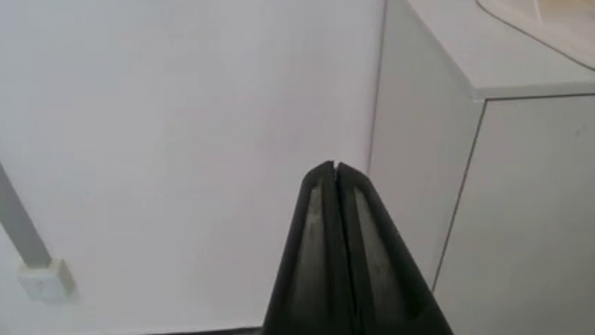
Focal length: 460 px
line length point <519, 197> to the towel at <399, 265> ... towel not visible
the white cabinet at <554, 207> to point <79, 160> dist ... 19.7 inches
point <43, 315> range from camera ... 27.9 inches
